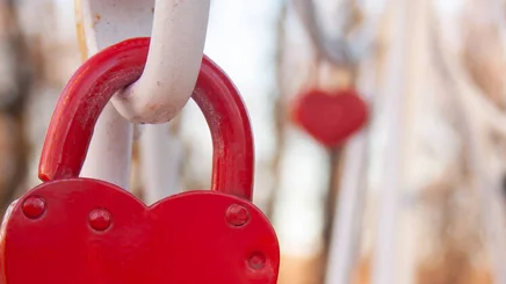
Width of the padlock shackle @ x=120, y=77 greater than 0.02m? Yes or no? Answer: Yes
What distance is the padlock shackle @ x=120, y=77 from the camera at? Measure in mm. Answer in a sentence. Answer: Measured from the camera, the padlock shackle @ x=120, y=77 is 240mm away.
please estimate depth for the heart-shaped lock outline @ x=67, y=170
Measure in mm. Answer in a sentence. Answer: The heart-shaped lock outline @ x=67, y=170 has a depth from the camera of 246mm.
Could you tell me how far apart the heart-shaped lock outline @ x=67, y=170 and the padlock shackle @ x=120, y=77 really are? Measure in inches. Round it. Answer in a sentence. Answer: The padlock shackle @ x=120, y=77 lies at a distance from the heart-shaped lock outline @ x=67, y=170 of about 1in.
